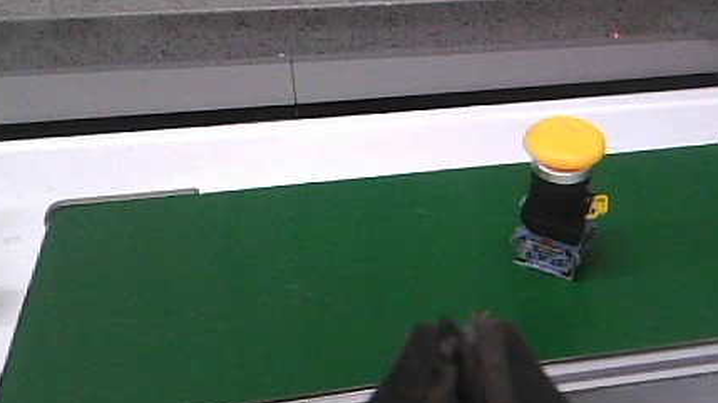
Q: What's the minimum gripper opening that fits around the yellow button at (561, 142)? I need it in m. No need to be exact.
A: Around 0.04 m.
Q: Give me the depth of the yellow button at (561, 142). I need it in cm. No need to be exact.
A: Around 38 cm.
